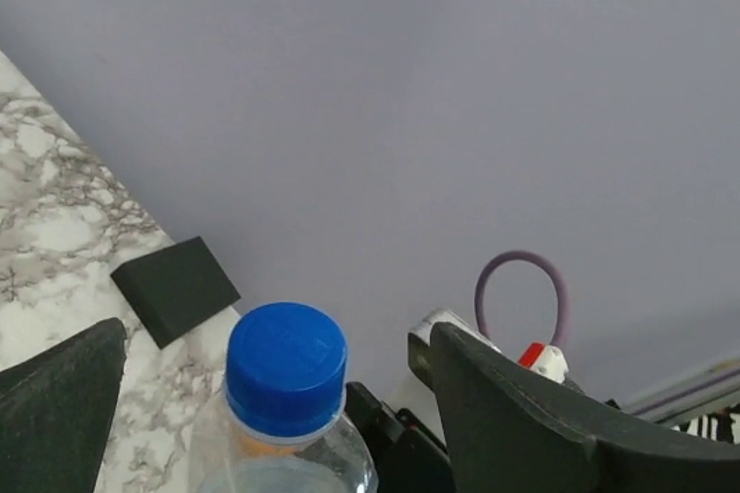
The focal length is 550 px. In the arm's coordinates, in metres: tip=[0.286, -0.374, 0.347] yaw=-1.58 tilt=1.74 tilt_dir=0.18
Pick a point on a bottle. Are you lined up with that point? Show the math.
Bottle: pixel (283, 476)
Spot straight below the gripper: (276, 333)
Error right in the picture ≈ 0.025 m
Error up in the picture ≈ -0.023 m
Picture right, in the arm's axes = (cos(yaw), sin(yaw)) = (cos(-1.58), sin(-1.58)) = (-0.009, -1.000)
Picture up, in the arm's axes = (-sin(yaw), cos(yaw)) = (1.000, -0.009)
Move = error right · picture right + error up · picture up = 0.025 · (-0.009, -1.000) + (-0.023) · (1.000, -0.009) = (-0.023, -0.025) m
Target = tip + move = (0.286, -0.374) + (-0.023, -0.025) = (0.263, -0.399) m
Distance to move = √((-0.023)² + (-0.025)²) = 0.034 m
Lined up (within 0.02 m)? 0.034 ≥ 0.02, so no
